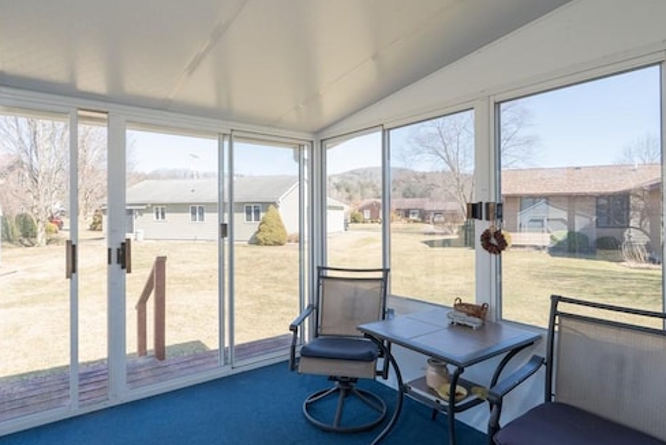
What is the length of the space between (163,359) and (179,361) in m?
0.14

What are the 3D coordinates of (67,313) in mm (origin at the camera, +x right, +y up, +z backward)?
(-1995, -677, -2822)

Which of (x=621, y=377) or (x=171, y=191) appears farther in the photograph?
(x=171, y=191)

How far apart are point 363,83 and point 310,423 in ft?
8.33

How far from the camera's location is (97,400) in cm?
290

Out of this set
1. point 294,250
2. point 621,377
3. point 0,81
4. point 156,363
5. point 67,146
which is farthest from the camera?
point 294,250

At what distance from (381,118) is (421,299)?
1624 millimetres

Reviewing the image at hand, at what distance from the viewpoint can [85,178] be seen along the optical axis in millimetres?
2846

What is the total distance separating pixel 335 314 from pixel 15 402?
2379mm

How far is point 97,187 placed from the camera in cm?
289

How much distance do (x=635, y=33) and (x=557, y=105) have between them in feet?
1.63

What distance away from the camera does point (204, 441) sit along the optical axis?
8.11 ft

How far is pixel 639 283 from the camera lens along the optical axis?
2041 millimetres

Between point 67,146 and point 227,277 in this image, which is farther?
point 227,277

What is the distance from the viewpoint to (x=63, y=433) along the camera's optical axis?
257 centimetres

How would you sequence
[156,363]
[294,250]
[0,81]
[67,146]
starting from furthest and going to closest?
[294,250] > [156,363] > [67,146] > [0,81]

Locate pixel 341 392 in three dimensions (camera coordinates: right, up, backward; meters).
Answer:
(0.06, -1.22, -2.78)

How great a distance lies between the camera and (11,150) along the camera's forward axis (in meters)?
2.60

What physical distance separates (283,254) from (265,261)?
0.21 metres

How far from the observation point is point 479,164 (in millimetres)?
2692

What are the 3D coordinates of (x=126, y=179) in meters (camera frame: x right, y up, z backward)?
(-1.66, 0.35, -2.98)

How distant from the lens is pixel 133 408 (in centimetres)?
289

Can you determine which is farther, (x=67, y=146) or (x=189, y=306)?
(x=189, y=306)
